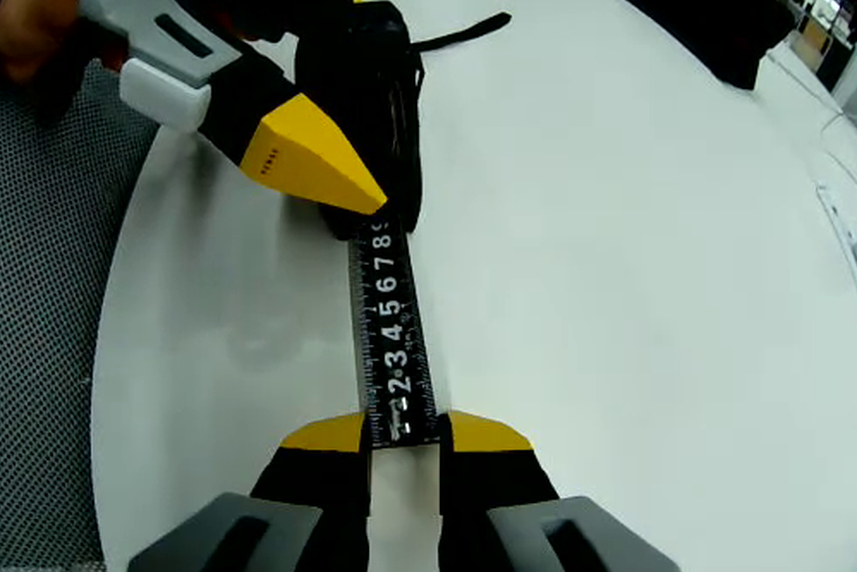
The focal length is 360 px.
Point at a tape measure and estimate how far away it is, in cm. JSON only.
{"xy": [397, 397], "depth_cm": 10.8}
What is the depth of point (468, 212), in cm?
17.2
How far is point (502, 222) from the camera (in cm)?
16.9
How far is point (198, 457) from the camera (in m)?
0.116
